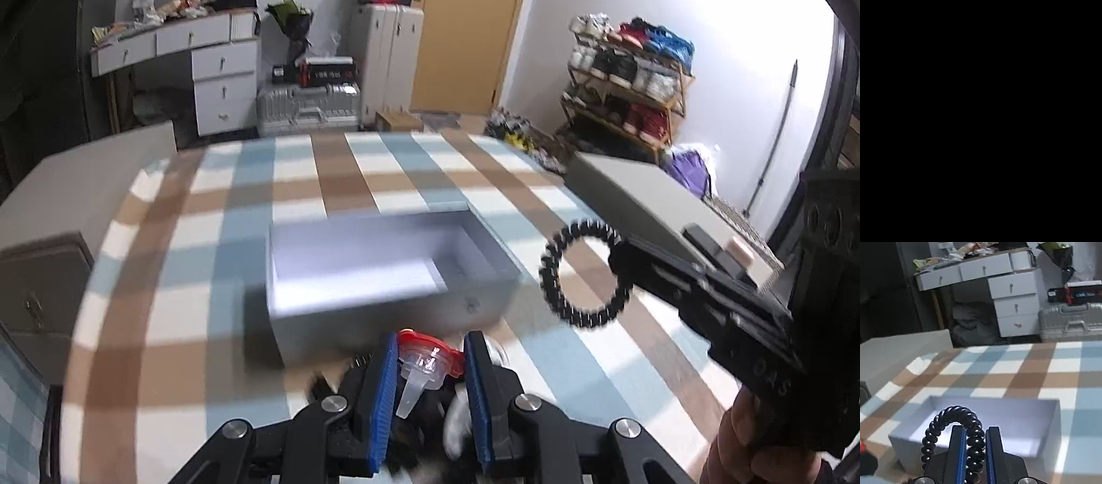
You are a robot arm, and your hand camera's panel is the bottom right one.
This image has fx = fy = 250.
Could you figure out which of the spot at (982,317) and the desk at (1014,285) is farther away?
the spot at (982,317)
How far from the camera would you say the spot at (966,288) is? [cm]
230 cm
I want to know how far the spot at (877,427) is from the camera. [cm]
42 cm
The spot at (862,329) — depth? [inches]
99 in
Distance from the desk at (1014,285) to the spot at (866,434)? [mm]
1544 mm
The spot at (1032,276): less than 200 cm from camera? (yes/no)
yes
